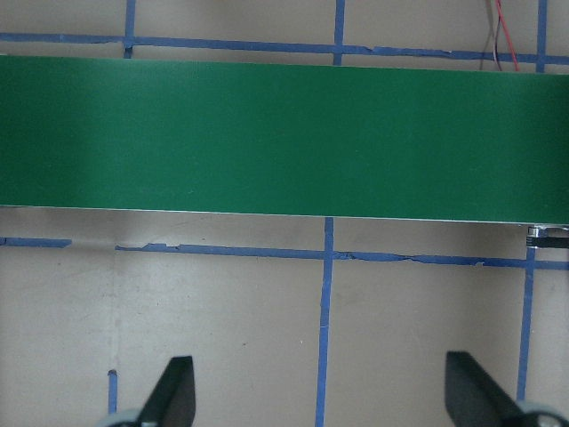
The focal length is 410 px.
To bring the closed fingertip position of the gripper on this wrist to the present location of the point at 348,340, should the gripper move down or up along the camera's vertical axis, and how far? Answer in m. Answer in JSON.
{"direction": "down", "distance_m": 0.092}

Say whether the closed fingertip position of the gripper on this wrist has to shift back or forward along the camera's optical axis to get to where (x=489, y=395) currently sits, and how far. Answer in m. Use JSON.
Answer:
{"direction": "back", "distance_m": 0.046}

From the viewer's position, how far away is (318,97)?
0.41 meters

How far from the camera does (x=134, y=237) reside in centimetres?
48.4

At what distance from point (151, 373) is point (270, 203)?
0.847 feet

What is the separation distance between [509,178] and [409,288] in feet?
0.54

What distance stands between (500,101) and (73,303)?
1.697 ft

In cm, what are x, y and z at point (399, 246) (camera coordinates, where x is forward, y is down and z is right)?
(48.4, 3.9, 13.3)

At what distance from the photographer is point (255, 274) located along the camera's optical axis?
0.49 m

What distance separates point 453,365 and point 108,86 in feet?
1.32

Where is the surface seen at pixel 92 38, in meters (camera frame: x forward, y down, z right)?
(0.476, -0.202, -0.223)

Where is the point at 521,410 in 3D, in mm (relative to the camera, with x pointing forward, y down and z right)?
(110, 53, 63)

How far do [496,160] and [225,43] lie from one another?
320 millimetres

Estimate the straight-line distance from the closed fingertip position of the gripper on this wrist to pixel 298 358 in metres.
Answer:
0.35

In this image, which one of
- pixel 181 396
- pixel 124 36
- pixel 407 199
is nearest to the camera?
pixel 181 396

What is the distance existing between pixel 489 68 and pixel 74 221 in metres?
0.51

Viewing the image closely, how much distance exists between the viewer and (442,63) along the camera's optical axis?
47.6 cm

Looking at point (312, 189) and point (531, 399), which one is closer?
point (312, 189)

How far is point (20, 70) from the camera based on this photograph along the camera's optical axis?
409 mm

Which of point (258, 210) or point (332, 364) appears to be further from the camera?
point (332, 364)

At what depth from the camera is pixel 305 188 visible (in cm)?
41.1

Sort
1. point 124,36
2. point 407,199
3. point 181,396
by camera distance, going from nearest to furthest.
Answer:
point 181,396
point 407,199
point 124,36

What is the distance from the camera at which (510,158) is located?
41.0 centimetres

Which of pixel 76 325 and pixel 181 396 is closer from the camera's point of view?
pixel 181 396

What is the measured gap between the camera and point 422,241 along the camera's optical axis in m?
0.48

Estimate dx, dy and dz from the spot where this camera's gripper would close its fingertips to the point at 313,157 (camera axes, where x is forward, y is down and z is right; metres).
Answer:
(0.252, -0.114, 0.015)

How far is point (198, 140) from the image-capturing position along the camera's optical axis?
41.3 cm
